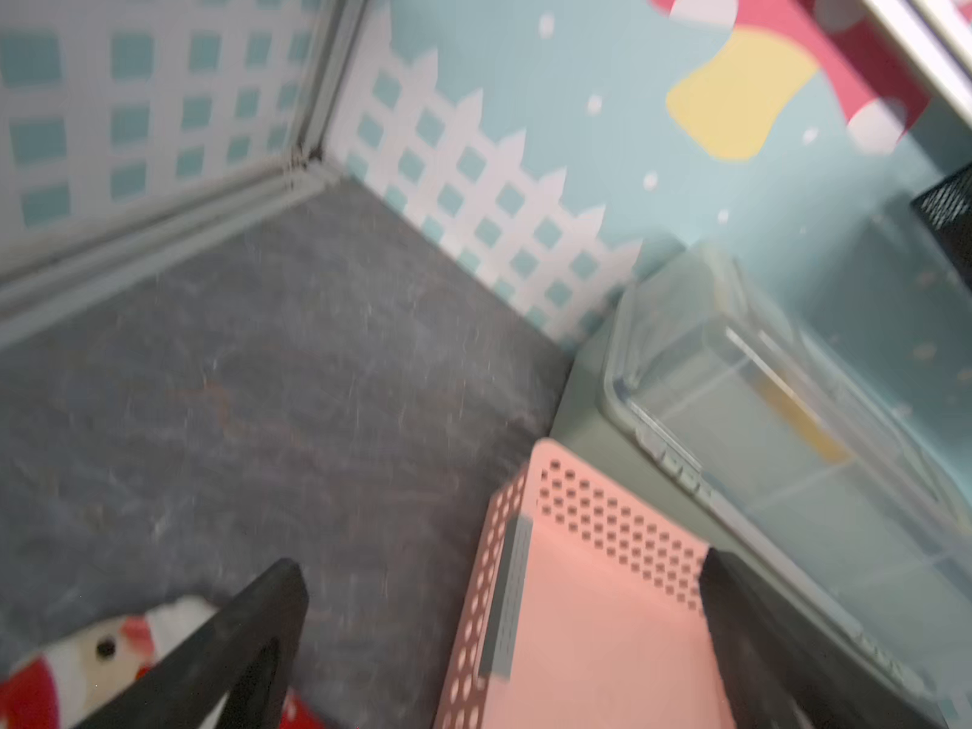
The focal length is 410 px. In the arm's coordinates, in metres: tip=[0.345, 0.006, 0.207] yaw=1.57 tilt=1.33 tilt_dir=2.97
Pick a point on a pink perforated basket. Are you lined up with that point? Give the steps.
Pink perforated basket: at (606, 524)
Going straight down, the gripper lands at: (286, 705)
Error right in the image ~ 0.200 m
Error up in the image ~ 0.119 m
Image right, in the arm's axes = (cos(yaw), sin(yaw)) = (cos(1.57), sin(1.57)) = (0.001, 1.000)
Image up, in the arm's axes = (-sin(yaw), cos(yaw)) = (-1.000, 0.001)
Move = error right * image right + error up * image up = 0.200 * (0.001, 1.000) + 0.119 * (-1.000, 0.001) = (-0.119, 0.200) m
Target = tip + move = (0.345, 0.006) + (-0.119, 0.200) = (0.226, 0.206) m
Length of the move = sqrt((-0.119)**2 + 0.200**2) = 0.233 m
Lined up (within 0.02 m)? 0.233 >= 0.02, so no
